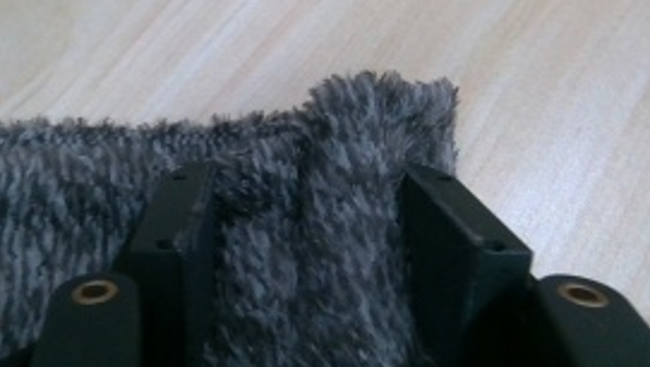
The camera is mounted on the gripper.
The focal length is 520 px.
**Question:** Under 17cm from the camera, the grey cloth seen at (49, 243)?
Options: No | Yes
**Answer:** Yes

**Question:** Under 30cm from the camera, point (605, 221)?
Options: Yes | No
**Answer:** Yes

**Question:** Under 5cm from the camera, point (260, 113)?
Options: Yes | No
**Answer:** No

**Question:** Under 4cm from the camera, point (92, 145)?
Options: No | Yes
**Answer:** No

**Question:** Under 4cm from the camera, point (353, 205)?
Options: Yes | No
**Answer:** No

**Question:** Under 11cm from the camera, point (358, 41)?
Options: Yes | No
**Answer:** No

